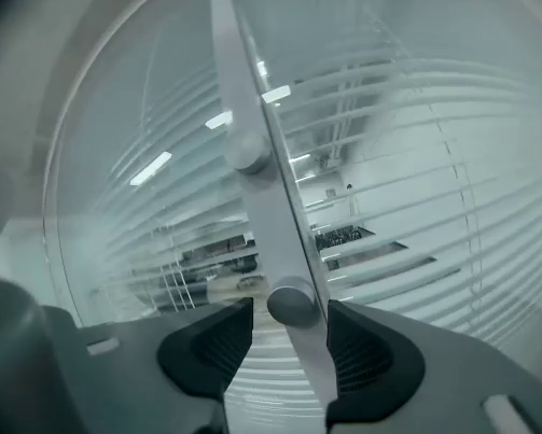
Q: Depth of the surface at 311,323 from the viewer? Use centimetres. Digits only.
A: 10.1
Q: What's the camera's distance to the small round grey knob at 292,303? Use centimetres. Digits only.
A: 9.2
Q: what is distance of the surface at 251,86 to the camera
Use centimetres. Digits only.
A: 11.4
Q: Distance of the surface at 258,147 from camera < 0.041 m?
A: no
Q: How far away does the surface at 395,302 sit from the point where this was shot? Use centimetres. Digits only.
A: 11.2
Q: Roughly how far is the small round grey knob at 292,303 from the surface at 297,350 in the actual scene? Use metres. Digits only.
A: 0.055
